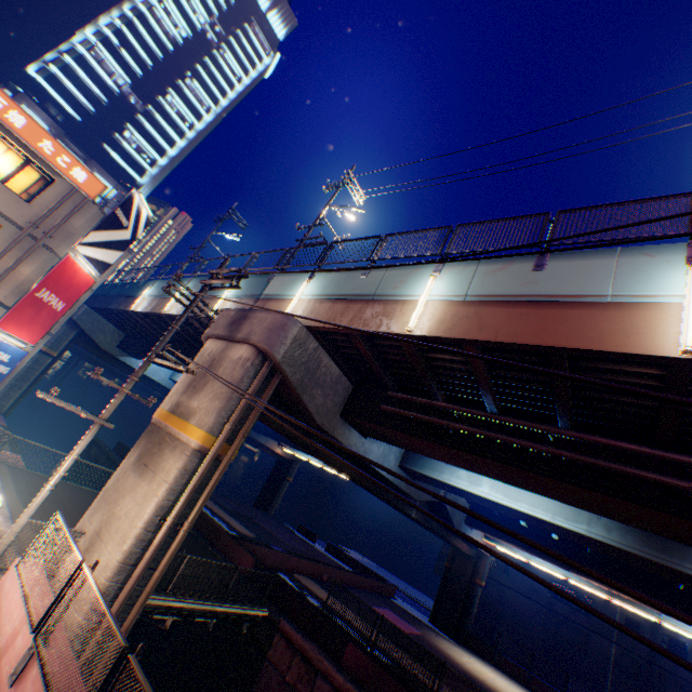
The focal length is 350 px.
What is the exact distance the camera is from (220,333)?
12.1 metres

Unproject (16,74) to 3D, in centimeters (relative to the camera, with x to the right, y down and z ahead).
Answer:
(-3194, -2638, 3356)

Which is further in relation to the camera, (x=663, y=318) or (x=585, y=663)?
(x=585, y=663)

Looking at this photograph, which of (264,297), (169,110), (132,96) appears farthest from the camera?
(169,110)

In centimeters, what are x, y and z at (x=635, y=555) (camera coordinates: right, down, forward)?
(910, 659, 1089)

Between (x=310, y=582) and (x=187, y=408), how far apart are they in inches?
703

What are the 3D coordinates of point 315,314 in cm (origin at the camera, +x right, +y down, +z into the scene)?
(-101, -104, 1131)

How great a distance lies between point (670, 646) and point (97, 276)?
53.4 meters

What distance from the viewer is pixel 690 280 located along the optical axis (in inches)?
233

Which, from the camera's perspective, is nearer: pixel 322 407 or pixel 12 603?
pixel 12 603

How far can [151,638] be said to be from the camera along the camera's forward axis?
1716cm

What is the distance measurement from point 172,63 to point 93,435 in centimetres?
5369

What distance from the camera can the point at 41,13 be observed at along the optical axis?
34438mm

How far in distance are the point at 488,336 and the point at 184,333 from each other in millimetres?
17937

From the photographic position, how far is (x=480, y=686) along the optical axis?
1952 cm

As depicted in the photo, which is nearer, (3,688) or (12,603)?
(3,688)

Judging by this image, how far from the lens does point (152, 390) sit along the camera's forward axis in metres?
48.6

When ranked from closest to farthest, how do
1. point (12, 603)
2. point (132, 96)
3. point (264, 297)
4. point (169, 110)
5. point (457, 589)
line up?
1. point (12, 603)
2. point (264, 297)
3. point (457, 589)
4. point (132, 96)
5. point (169, 110)

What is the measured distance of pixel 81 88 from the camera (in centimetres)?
3728

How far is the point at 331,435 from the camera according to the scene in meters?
12.6

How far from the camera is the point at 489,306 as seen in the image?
26.0 feet

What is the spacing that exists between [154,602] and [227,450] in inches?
233

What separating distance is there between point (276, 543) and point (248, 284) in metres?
23.0
